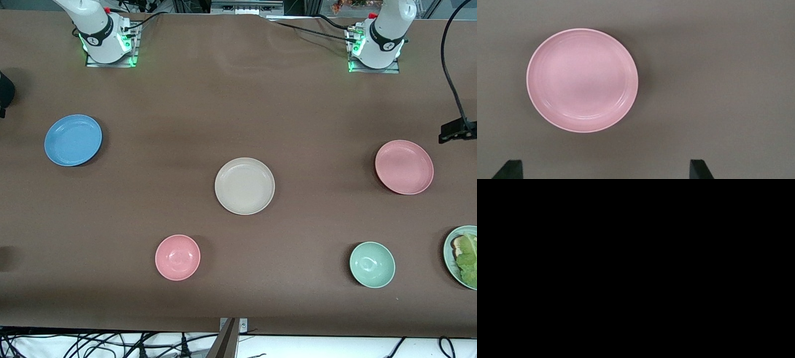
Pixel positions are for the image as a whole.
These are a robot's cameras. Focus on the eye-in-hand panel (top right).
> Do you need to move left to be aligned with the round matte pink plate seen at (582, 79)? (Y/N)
Y.
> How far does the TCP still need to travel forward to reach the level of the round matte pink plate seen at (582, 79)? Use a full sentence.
Projected onto the approach axis, the distance from the fingertips to the round matte pink plate seen at (582, 79) comes to 36.6cm.
